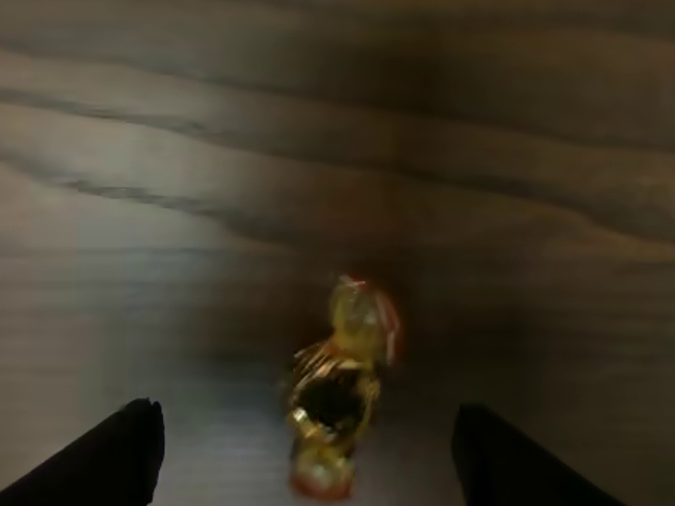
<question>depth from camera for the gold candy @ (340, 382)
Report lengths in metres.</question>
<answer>Roughly 0.130 metres</answer>
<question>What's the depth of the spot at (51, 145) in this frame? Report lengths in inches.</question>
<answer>Roughly 5.2 inches</answer>
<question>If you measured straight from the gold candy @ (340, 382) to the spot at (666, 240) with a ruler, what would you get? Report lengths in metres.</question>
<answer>Roughly 0.104 metres</answer>
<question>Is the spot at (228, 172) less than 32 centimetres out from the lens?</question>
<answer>Yes</answer>
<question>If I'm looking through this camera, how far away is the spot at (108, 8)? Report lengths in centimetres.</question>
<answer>Roughly 12.7 centimetres</answer>
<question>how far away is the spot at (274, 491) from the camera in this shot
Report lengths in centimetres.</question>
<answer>Roughly 15.3 centimetres</answer>
